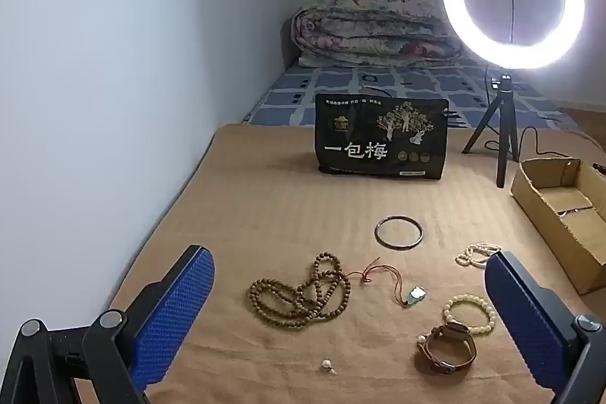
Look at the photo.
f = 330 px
(1) If the brown leather watch were slid sideways to the nearer side edge of the photo, which edge would it reach, right or left? Return JSON.
Solution: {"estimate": "right"}
(2) Using clock directions with 12 straight ahead, is the brown leather watch nearer 9 o'clock or 3 o'clock for someone behind the camera facing the same way? Return JSON.
Solution: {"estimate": "3 o'clock"}
